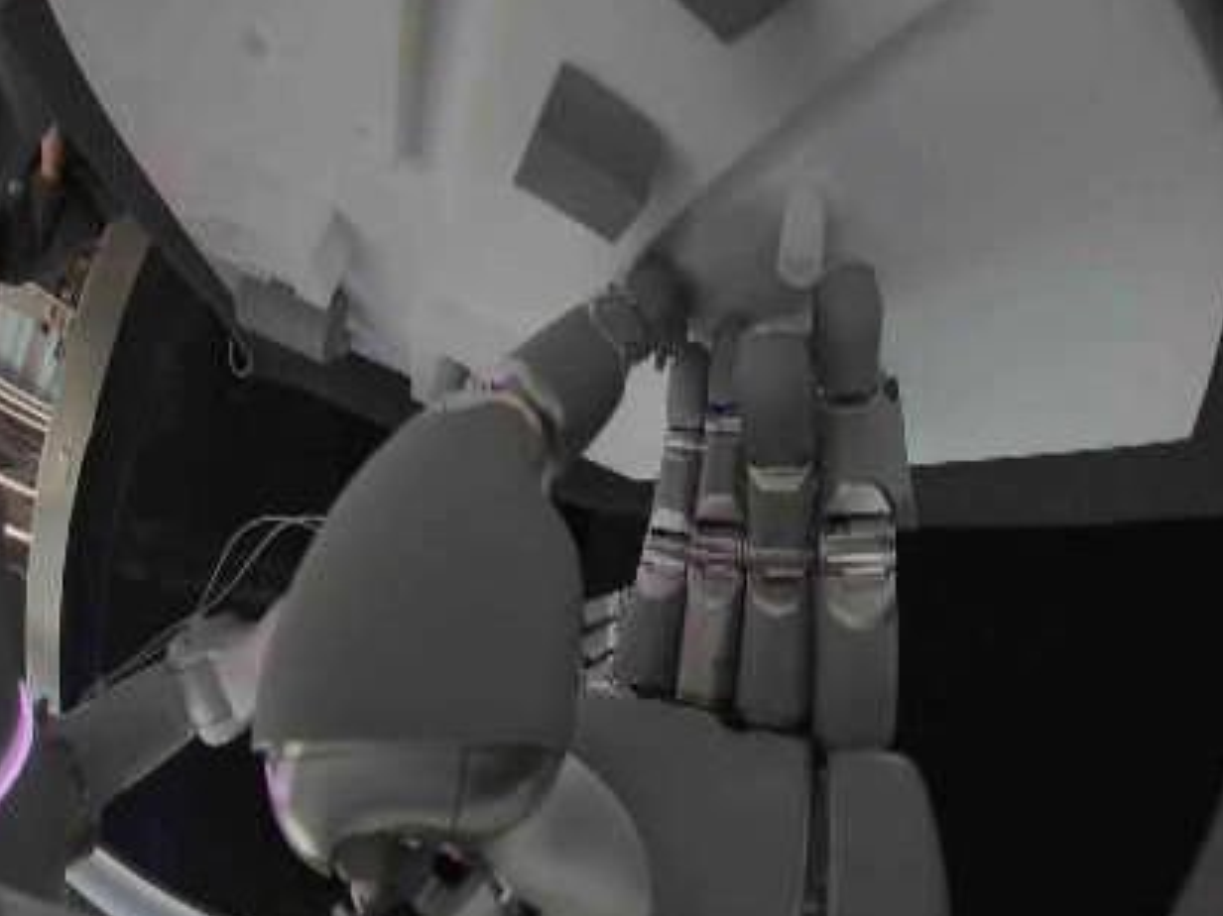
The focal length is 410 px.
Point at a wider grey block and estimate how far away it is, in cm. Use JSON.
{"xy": [590, 156], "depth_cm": 5.6}
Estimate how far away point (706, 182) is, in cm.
7.0
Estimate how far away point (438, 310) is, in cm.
16.7
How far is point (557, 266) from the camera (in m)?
0.116
